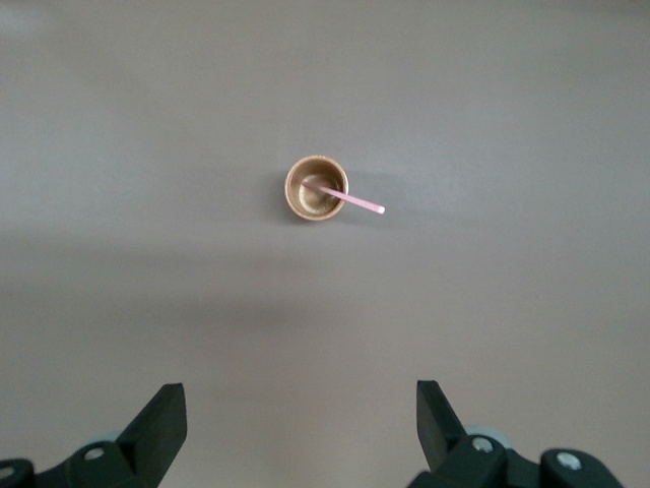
Question: Are my fingertips within 0.6 metres of the orange-brown cup?
Answer: Yep.

